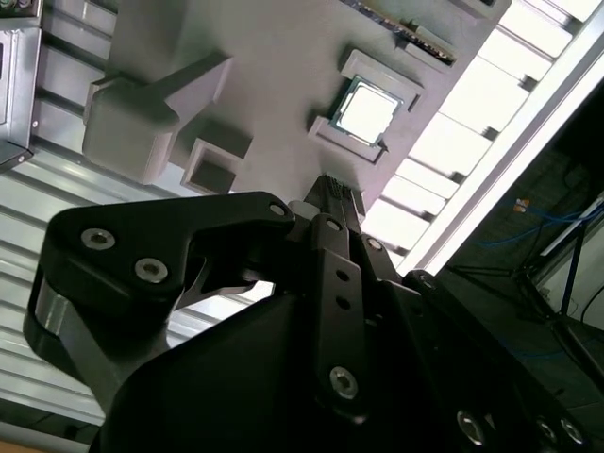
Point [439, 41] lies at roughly 21.7 centimetres from the camera.
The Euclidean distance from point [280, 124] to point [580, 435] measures 23.7 centimetres.
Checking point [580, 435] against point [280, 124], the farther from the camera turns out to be point [280, 124].
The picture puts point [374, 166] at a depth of 28.6 centimetres.
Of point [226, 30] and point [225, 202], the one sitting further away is point [226, 30].
